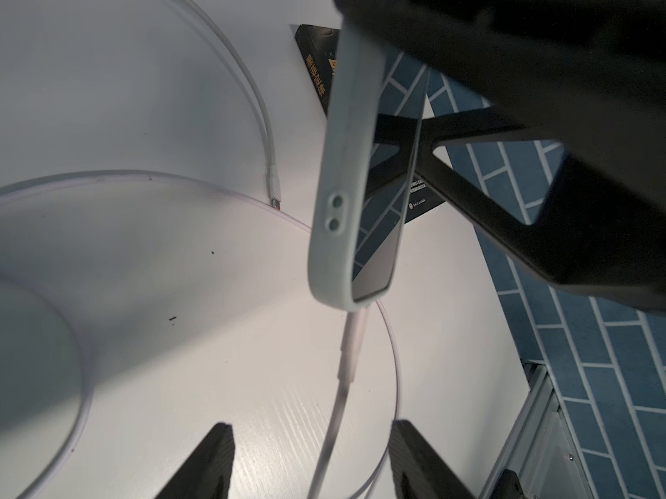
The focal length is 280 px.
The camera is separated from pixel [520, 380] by four hundred forty-nine millimetres.
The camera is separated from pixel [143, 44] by one hundred eighty-three millimetres.
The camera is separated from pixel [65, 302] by one hundred thirty-two millimetres.
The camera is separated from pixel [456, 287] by three hundred eighty-one millimetres.
